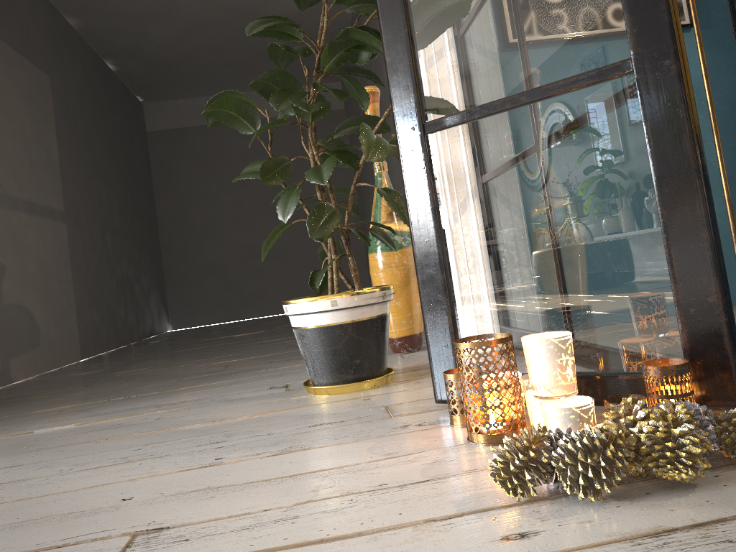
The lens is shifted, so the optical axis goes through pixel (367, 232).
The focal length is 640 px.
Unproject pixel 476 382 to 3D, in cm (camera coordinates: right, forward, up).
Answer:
(21, 124, -29)

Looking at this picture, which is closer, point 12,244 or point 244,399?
point 244,399

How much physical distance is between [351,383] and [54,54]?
4671 mm

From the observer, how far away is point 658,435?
2.70ft

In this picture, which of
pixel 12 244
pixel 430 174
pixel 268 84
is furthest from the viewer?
pixel 12 244

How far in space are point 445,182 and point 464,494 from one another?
2.46 ft

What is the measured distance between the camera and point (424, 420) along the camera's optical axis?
140 centimetres

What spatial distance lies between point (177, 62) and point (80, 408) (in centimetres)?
550

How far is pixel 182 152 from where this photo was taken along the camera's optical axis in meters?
8.38

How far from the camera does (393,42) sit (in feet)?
5.07

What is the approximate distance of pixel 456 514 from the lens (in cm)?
85

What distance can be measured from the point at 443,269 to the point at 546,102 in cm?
44

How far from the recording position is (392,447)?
1.23m

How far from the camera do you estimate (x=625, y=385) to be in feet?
4.05

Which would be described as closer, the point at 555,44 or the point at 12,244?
the point at 555,44

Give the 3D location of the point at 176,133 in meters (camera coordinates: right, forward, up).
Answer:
(-2.53, 8.40, 1.31)

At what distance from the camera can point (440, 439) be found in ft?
4.05

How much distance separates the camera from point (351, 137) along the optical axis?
326 inches

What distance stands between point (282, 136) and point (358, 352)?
6.93m

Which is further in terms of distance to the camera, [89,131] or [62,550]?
[89,131]

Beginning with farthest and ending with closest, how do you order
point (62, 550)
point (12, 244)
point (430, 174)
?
point (12, 244) → point (430, 174) → point (62, 550)

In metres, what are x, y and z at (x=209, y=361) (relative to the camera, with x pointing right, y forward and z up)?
(-0.86, 3.45, -0.70)

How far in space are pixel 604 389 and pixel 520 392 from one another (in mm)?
206
